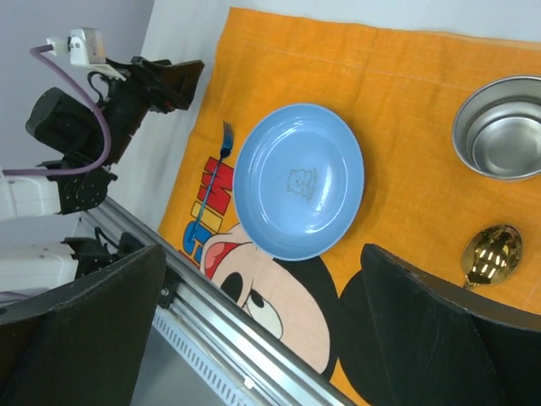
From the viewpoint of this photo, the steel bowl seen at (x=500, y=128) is 314 mm away.
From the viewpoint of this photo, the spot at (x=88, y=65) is 419 mm away.
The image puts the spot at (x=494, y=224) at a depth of 311 mm.
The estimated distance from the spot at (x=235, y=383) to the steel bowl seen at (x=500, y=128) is 470 mm.
